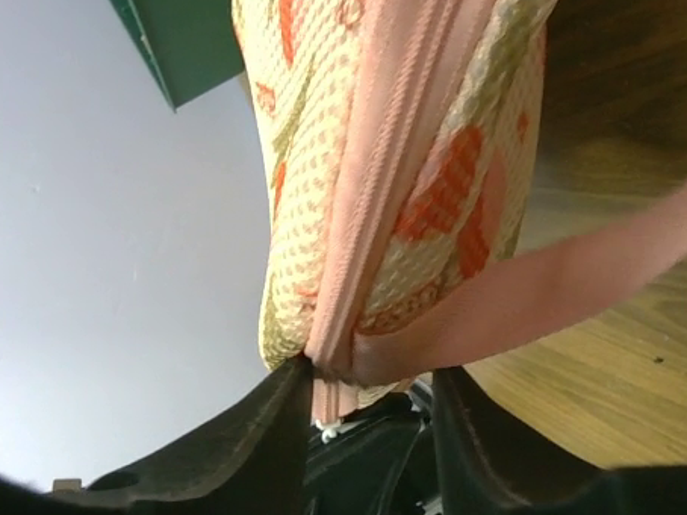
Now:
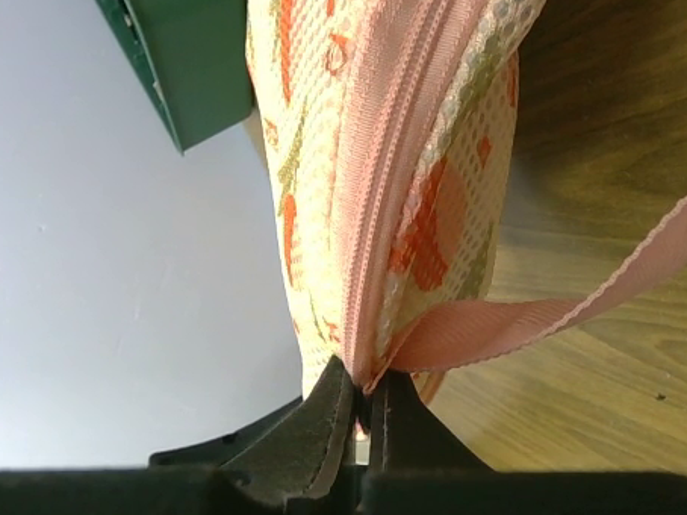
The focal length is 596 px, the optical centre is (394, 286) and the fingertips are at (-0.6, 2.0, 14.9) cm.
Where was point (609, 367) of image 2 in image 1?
[606, 329]
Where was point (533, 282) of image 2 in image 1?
[530, 241]
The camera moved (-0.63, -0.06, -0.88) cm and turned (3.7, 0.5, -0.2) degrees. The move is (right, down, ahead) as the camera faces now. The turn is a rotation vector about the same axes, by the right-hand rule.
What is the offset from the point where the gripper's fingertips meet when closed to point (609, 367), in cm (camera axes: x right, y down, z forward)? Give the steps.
Same point in image 1: (606, 329)
Lens distortion: small
Corrected for the turn = (606, 329) rotated by (-3.7, -0.5, 0.2) degrees = (601, 368)
Shift in x = 601 - 609 = -8 px, too small to triangulate
Depth by eye ≈ 25.2 cm
Right of the camera = (x - centre x) × depth / focal length = (609 - 394) × 25.2 / 596 = 9.1 cm
Down from the camera = (y - centre y) × depth / focal length = (367 - 286) × 25.2 / 596 = 3.4 cm
From the fingertips = (right, down, depth) - fingertips = (9.1, 3.4, 25.2) - (-0.6, 2.0, 14.9) = (9.7, 1.4, 10.3) cm
Would closing now pinch that exact spot? no
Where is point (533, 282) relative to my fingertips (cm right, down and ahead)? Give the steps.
Same point in image 1: (530, 241)
Lens distortion: small
Corrected for the turn = (530, 241) rotated by (-3.7, -0.5, 0.2) degrees = (524, 280)
Shift in x = 524 - 533 = -9 px, too small to triangulate
Depth by eye ≈ 27.3 cm
Right of the camera = (x - centre x) × depth / focal length = (533 - 394) × 27.3 / 596 = 6.4 cm
Down from the camera = (y - centre y) × depth / focal length = (282 - 286) × 27.3 / 596 = -0.2 cm
From the fingertips = (right, down, depth) - fingertips = (6.4, -0.2, 27.3) - (-0.6, 2.0, 14.9) = (7.0, -2.2, 12.4) cm
Would closing now pinch that exact spot? no
